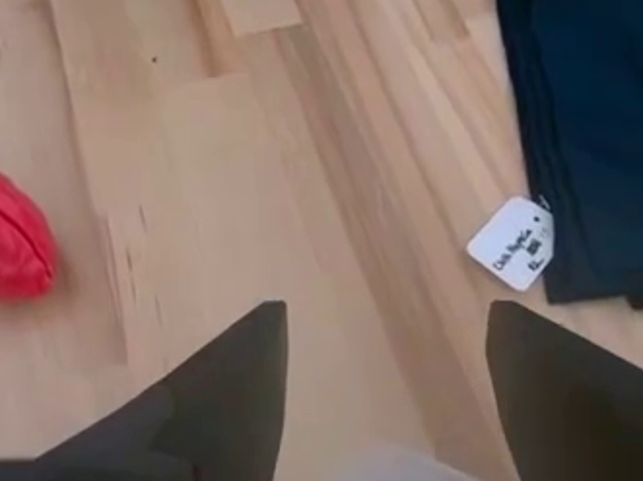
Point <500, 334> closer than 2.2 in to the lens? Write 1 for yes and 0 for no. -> 0
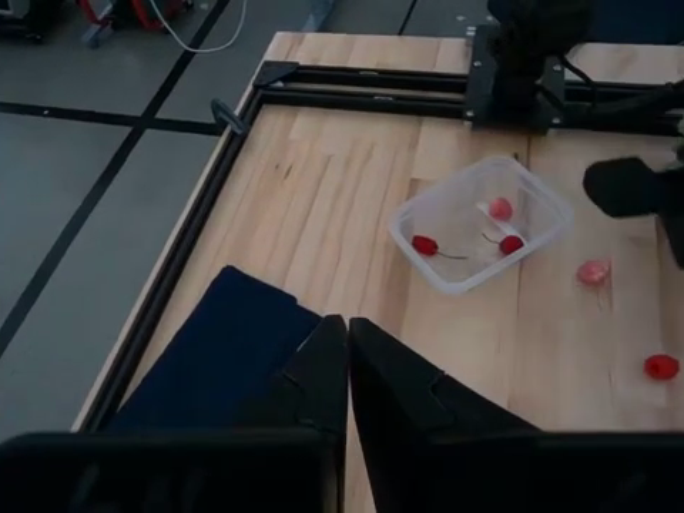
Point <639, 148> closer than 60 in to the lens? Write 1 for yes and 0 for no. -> 1
